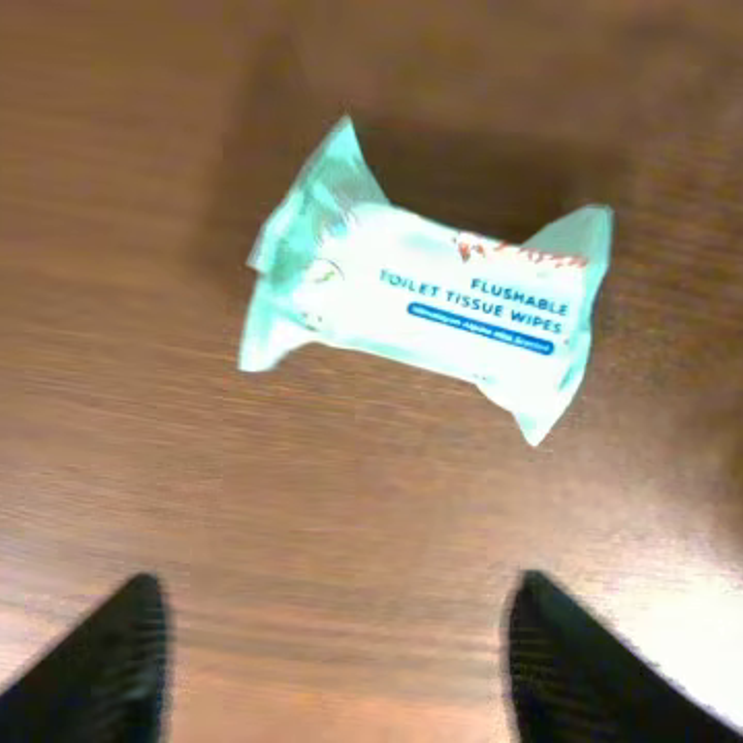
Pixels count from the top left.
- With respect to the gripper, is the pale green pouch located on the left or on the right? Use a full sentence.
- For alignment with the pale green pouch, the direction of travel is right.
- In the gripper's frame of reference, is the pale green pouch up or down from the jaws' axis, and how much? Use a full sentence.
- From the hand camera's perspective, the pale green pouch is offset from the gripper centerline by 0.5 cm up.
- How far does the hand have to reach forward to get level with the pale green pouch? Use a full sentence.
- Looking down the gripper's axis, the fingertips are behind the pale green pouch by 12.1 cm.
